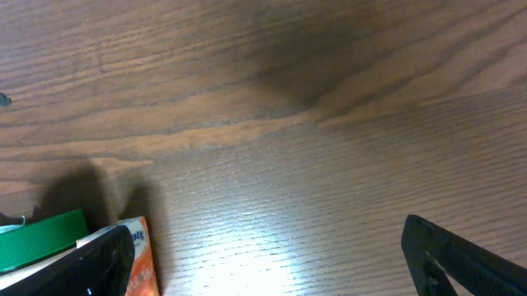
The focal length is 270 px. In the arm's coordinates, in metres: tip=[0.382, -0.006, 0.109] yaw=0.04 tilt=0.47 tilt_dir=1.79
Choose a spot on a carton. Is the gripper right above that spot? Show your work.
Carton: pixel (141, 263)
Where the gripper would land: (274, 195)
Error right in the picture ≈ -0.099 m
Error up in the picture ≈ -0.050 m
Picture right, in the arm's axes = (cos(yaw), sin(yaw)) = (cos(0.04), sin(0.04)) = (0.999, 0.040)
Picture up, in the arm's axes = (-sin(yaw), cos(yaw)) = (-0.040, 0.999)
Move = error right × picture right + error up × picture up = -0.099 × (0.999, 0.040) + (-0.050) × (-0.040, 0.999) = (-0.097, -0.054) m
New position = tip + move = (0.382, -0.006) + (-0.097, -0.054) = (0.285, -0.060) m
Distance to move = √((-0.097)² + (-0.054)²) = 0.111 m
Lined up (within 0.02 m)? 0.111 ≥ 0.02, so no
